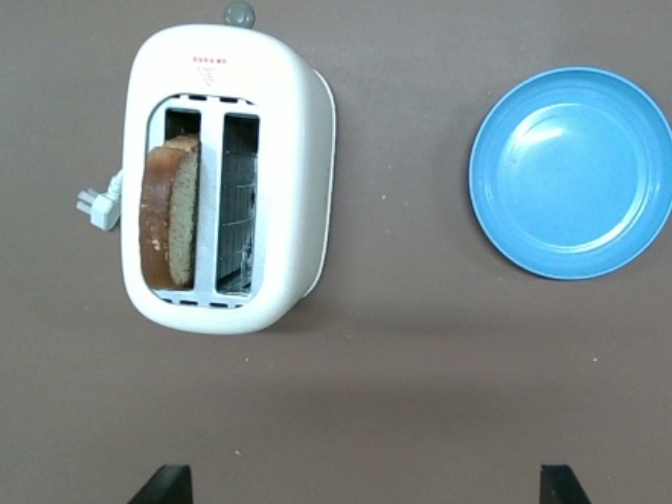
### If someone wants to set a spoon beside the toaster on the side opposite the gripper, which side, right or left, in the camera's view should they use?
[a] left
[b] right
a

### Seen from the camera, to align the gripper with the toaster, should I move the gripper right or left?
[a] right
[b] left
b

